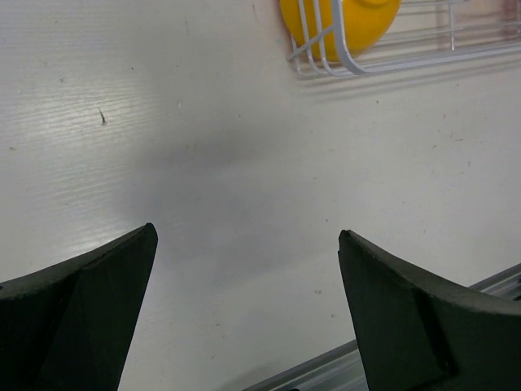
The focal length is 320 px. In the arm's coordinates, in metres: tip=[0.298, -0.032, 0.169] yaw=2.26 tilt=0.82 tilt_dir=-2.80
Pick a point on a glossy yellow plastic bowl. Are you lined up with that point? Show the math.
Glossy yellow plastic bowl: at (368, 18)
Where the gripper would land, going straight down: (195, 195)
Offset right in the image ~ 0.128 m
Offset up in the image ~ 0.148 m
Image right, in the arm's axes = (cos(yaw), sin(yaw)) = (cos(2.26), sin(2.26)) = (-0.636, 0.772)
Image up, in the arm's axes = (-sin(yaw), cos(yaw)) = (-0.772, -0.636)
Move = offset right * image right + offset up * image up = 0.128 * (-0.636, 0.772) + 0.148 * (-0.772, -0.636) = (-0.196, 0.005) m
New position = tip + move = (0.298, -0.032) + (-0.196, 0.005) = (0.102, -0.027) m
Length of the move = sqrt((-0.196)**2 + 0.005**2) = 0.196 m
Lined up (within 0.02 m)? 0.196 >= 0.02, so no
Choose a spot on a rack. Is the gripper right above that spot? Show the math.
Rack: at (431, 32)
Where the gripper would land, going straight down: (195, 195)
Offset right in the image ~ 0.268 m
Offset up in the image ~ 0.179 m
Image right, in the arm's axes = (cos(yaw), sin(yaw)) = (cos(2.26), sin(2.26)) = (-0.636, 0.772)
Image up, in the arm's axes = (-sin(yaw), cos(yaw)) = (-0.772, -0.636)
Move = offset right * image right + offset up * image up = 0.268 * (-0.636, 0.772) + 0.179 * (-0.772, -0.636) = (-0.309, 0.093) m
New position = tip + move = (0.298, -0.032) + (-0.309, 0.093) = (-0.011, 0.061) m
Length of the move = sqrt((-0.309)**2 + 0.093**2) = 0.323 m
Lined up (within 0.02 m)? 0.323 >= 0.02, so no
